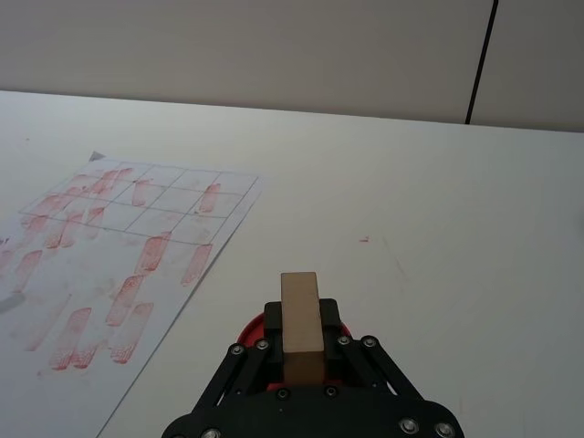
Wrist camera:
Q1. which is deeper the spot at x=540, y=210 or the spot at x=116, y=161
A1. spot at x=116, y=161

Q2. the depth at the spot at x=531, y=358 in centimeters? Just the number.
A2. 18.4

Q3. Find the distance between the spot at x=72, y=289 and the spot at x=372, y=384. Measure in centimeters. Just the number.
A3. 21.2

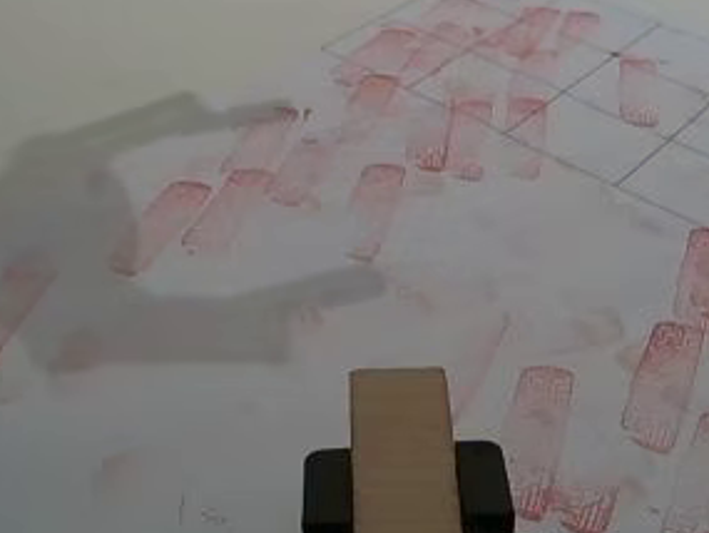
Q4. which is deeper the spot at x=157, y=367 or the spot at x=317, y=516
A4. spot at x=157, y=367

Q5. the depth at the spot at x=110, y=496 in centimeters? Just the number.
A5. 19.9

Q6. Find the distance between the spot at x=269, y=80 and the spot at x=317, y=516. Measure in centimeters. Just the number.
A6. 18.9

